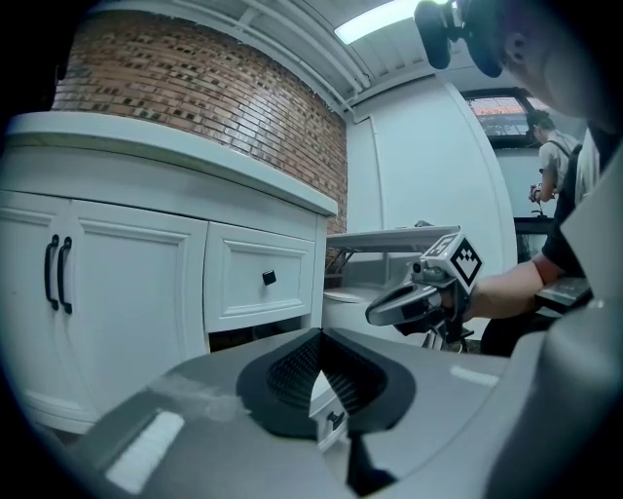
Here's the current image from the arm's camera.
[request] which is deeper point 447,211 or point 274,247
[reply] point 447,211
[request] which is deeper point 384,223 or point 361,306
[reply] point 384,223
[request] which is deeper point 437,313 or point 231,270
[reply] point 231,270
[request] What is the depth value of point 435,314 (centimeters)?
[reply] 18.2 centimetres
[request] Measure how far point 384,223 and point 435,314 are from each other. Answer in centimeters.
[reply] 100.3 centimetres
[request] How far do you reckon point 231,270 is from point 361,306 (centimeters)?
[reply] 58.7 centimetres
